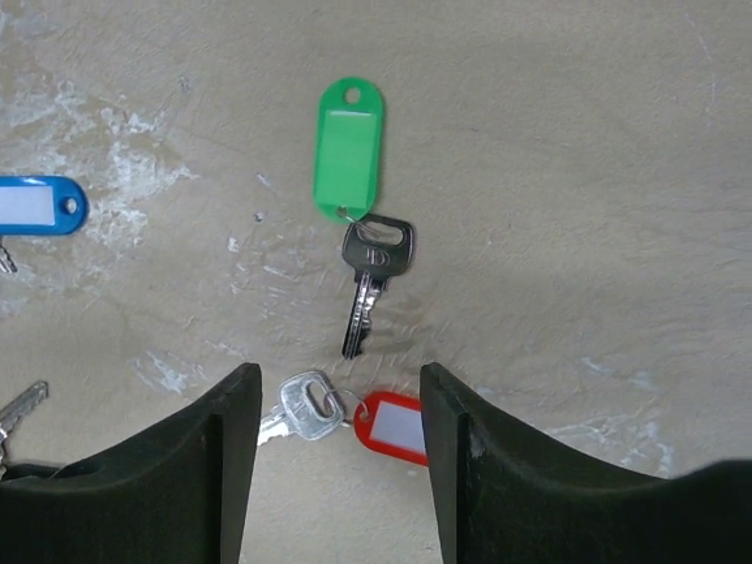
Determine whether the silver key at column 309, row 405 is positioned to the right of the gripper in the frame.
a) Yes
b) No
b
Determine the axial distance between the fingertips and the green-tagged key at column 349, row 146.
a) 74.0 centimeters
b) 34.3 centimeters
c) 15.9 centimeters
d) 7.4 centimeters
d
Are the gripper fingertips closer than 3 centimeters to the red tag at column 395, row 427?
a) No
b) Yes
a
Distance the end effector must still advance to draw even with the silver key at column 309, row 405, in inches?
0.5 inches
